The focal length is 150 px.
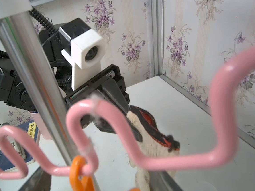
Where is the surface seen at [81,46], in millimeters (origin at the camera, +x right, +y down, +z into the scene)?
(-48, -48, 146)

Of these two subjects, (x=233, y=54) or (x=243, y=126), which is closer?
(x=233, y=54)

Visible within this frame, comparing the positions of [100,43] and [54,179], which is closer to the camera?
[100,43]

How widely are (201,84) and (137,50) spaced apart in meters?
0.278

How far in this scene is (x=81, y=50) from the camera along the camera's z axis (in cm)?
14.5

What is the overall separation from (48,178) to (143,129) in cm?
9.8

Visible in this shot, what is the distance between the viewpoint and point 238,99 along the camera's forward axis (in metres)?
0.469

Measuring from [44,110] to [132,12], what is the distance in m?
0.583

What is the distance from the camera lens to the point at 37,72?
0.093 metres

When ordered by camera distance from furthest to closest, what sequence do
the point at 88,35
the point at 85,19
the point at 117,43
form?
1. the point at 117,43
2. the point at 85,19
3. the point at 88,35

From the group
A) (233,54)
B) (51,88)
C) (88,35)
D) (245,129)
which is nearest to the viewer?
(51,88)

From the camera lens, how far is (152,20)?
0.618 metres

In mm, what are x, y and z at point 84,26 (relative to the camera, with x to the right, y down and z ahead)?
(-49, -73, 159)

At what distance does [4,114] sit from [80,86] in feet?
1.922

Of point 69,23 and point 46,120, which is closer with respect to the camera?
point 46,120

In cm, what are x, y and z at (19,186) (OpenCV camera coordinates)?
(-28.6, 22.6, 36.5)

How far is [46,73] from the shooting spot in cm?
9.8

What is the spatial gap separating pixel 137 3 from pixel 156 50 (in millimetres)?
194

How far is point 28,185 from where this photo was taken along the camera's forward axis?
68 millimetres

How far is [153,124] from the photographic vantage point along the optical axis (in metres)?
0.166

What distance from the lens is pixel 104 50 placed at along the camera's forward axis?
0.552 ft

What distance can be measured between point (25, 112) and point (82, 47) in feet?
2.020

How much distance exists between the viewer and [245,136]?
454 millimetres
